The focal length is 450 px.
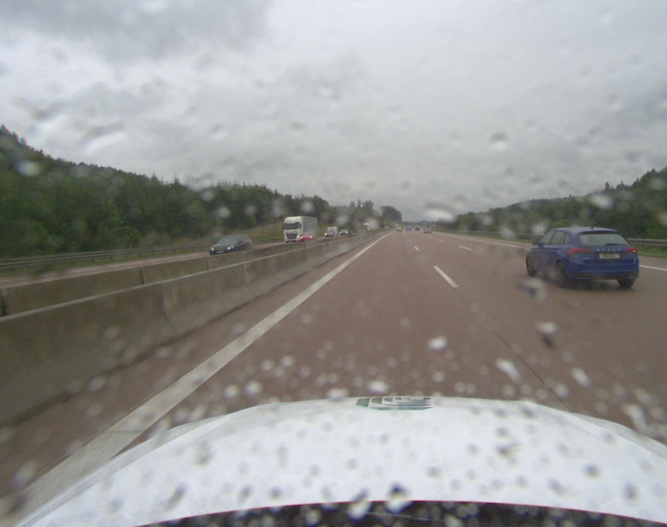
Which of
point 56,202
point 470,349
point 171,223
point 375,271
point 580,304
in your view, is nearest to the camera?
point 470,349

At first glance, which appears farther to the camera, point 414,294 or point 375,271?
point 375,271

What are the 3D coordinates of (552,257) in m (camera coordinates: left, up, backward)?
(-5.68, 0.14, -11.12)

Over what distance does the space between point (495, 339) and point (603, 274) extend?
4256mm

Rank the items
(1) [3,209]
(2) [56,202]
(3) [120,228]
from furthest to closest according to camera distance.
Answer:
(3) [120,228] > (2) [56,202] > (1) [3,209]

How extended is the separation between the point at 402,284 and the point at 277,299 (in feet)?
11.7

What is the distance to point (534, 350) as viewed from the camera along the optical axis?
535cm

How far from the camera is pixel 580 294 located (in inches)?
366

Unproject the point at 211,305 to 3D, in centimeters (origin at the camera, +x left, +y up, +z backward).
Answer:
(201, -68, -821)

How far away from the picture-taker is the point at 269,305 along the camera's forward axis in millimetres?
9236

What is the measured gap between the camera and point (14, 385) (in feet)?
13.7

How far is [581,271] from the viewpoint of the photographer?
9135 mm

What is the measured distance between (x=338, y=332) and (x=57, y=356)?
334cm

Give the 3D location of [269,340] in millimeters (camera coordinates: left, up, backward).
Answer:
(797, -1001, -6327)

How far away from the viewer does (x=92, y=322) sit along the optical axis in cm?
531

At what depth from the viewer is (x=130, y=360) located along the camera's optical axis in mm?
5585

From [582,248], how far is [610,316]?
2.75m

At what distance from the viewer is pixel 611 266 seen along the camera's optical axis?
8436 millimetres

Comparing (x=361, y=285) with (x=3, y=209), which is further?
(x=3, y=209)

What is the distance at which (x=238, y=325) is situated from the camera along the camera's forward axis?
7.49m

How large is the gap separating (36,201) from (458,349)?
63.4 metres

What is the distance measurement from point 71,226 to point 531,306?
6104 cm
